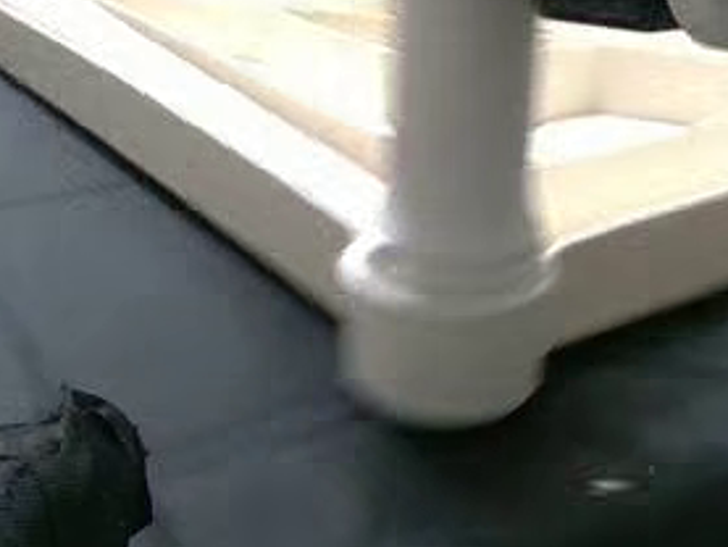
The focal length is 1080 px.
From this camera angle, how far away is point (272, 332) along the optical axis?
0.330 meters

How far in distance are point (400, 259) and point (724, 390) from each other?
109 mm

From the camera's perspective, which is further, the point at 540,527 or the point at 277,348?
the point at 277,348

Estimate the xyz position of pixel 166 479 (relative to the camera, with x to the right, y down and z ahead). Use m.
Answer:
(-0.049, 0.052, 0.265)

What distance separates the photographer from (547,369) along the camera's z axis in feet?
1.011

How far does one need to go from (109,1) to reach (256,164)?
0.253 meters

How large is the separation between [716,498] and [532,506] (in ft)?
0.154

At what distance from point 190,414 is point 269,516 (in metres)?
0.050

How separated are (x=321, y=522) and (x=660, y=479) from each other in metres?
0.085

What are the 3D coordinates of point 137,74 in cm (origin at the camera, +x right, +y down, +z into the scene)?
(-9.1, -7.9, 44.0)

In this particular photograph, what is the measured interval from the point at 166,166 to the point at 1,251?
7.0cm

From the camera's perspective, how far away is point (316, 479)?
0.869ft

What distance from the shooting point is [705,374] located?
1.001 feet

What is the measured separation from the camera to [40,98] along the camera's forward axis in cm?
53.6

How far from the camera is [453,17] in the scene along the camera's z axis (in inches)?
8.70

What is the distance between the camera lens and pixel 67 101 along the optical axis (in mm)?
499

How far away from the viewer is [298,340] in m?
0.325

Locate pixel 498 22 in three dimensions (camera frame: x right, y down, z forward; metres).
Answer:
(0.028, -0.051, 0.222)

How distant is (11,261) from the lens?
37.5 cm
